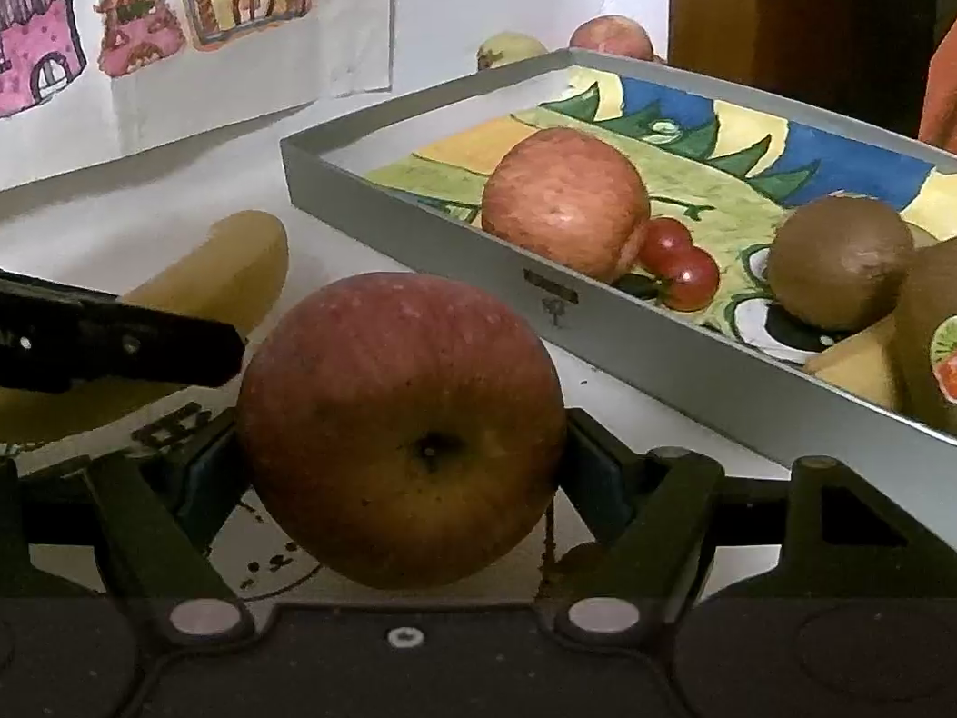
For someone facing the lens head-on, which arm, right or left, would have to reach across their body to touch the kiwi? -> Right
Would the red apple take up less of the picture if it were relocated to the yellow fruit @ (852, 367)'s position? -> Yes
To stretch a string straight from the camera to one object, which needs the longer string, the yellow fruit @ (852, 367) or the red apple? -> The yellow fruit
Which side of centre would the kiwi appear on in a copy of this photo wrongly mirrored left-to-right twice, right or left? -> Right
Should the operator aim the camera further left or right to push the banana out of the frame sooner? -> Right
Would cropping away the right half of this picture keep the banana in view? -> Yes
